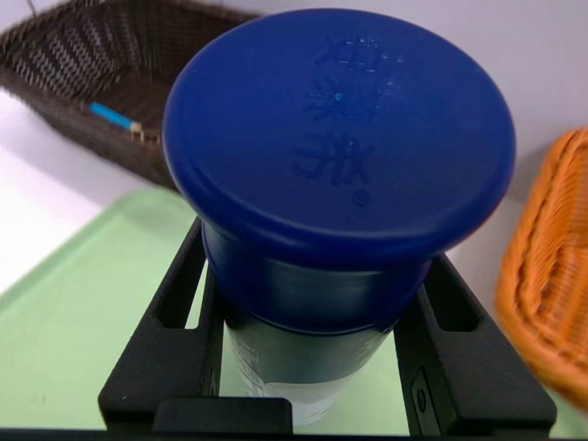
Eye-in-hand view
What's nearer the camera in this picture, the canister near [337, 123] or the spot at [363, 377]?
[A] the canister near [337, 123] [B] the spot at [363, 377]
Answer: [A]
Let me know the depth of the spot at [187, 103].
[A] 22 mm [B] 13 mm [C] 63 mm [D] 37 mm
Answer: [C]
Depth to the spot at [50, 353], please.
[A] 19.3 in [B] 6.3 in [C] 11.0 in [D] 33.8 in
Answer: [C]
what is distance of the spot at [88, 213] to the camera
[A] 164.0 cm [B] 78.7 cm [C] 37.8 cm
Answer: [C]
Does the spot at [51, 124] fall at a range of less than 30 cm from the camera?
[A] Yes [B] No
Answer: [B]
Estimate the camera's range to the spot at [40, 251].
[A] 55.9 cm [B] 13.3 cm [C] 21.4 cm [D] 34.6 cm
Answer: [D]
